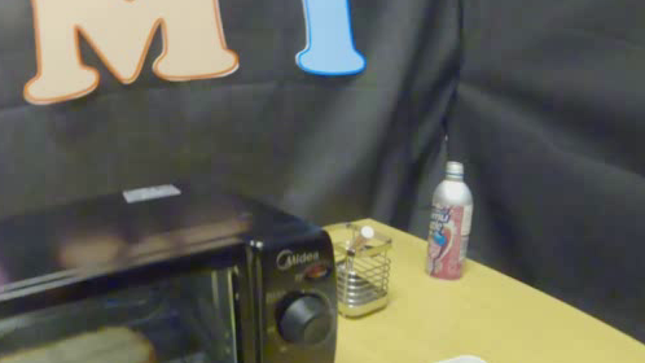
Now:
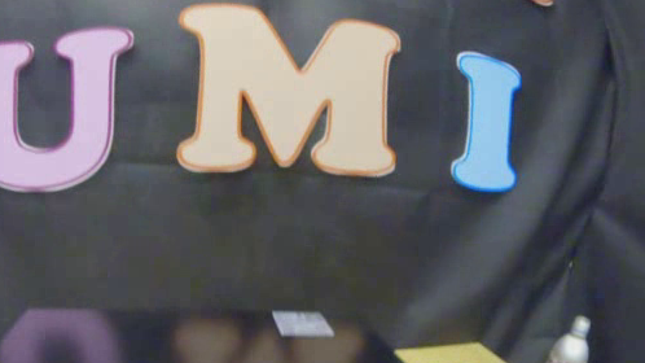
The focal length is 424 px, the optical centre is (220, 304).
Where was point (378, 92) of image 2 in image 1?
[209, 4]
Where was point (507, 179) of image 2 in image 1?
[355, 63]
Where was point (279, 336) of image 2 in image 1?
[129, 205]
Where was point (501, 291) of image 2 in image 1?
[376, 165]
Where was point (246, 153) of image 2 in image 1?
[89, 78]
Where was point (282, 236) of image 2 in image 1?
[141, 150]
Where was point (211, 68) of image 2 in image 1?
[44, 12]
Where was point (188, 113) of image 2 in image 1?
[29, 56]
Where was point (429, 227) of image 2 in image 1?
[286, 116]
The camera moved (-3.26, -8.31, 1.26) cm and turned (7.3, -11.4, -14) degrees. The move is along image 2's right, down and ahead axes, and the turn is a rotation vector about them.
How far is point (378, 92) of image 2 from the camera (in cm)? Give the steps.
Match in image 1: (209, 4)
Lens distortion: too large to triangulate
Estimated depth ~ 54.9 cm
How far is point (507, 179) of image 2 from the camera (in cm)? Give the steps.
Match in image 1: (355, 63)
Lens distortion: too large to triangulate
Estimated depth ~ 61.9 cm
